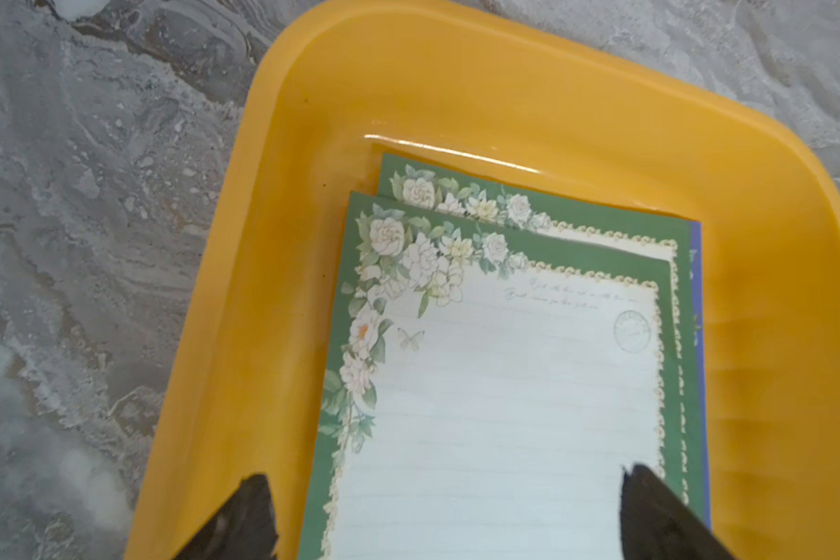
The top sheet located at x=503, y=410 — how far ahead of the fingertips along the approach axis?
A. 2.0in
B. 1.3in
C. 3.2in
C

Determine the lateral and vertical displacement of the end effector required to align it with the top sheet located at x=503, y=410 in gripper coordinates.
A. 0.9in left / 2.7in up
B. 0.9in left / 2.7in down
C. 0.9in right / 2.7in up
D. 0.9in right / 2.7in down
D

